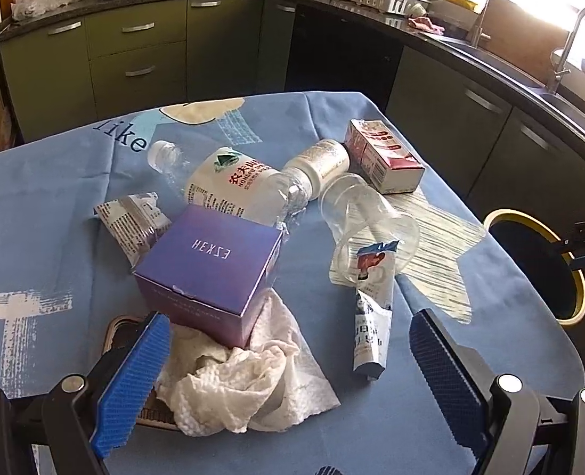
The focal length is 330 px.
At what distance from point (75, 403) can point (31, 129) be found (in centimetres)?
162.7

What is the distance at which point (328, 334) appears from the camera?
0.25m

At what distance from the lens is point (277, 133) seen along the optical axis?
16.59 inches

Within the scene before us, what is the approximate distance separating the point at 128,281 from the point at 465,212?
385mm

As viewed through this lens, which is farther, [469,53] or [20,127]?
[20,127]

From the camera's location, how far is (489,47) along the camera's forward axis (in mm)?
983

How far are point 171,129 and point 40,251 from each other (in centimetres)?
21.7

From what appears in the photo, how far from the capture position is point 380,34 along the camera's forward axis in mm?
919

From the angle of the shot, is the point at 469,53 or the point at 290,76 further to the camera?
the point at 290,76

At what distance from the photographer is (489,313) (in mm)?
276

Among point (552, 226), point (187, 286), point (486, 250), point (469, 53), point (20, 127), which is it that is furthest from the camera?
point (20, 127)

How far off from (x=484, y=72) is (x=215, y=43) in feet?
4.01

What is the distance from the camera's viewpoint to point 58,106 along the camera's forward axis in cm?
111.6

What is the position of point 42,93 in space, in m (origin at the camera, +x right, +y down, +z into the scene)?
(-1.094, -0.625, 1.026)

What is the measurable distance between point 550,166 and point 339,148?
680mm

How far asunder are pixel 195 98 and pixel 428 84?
1.15 metres

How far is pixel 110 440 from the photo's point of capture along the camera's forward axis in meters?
0.06

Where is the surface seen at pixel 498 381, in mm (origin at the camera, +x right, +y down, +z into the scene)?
(54, 38, 67)

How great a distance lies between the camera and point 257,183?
25.4cm

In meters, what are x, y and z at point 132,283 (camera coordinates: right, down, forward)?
(-0.132, 0.039, 0.248)

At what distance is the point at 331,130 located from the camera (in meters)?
0.44

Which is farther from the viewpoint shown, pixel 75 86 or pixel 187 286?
pixel 75 86

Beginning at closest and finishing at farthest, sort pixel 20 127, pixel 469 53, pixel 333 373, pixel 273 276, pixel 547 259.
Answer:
1. pixel 333 373
2. pixel 273 276
3. pixel 547 259
4. pixel 469 53
5. pixel 20 127
